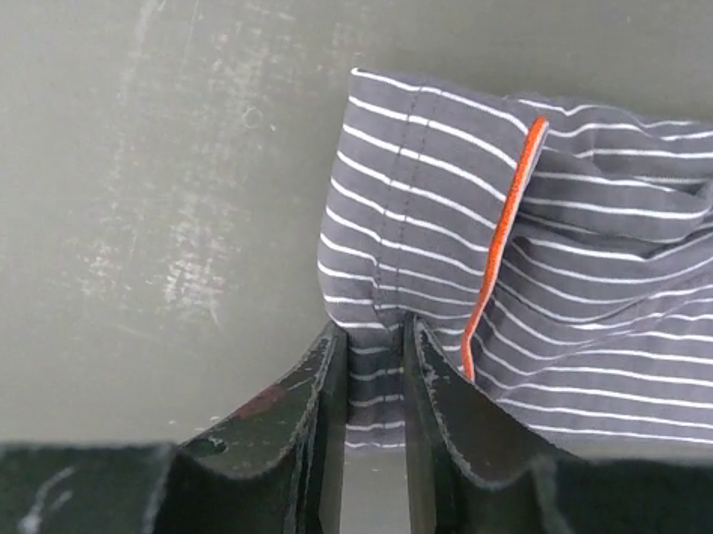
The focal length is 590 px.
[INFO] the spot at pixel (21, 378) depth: 169 mm
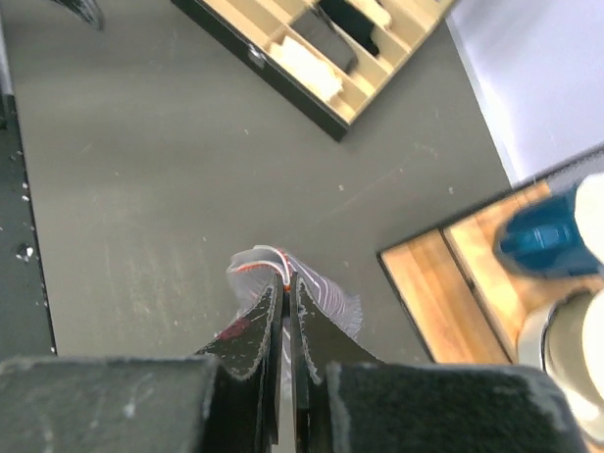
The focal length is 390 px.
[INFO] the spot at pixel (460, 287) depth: 563 mm
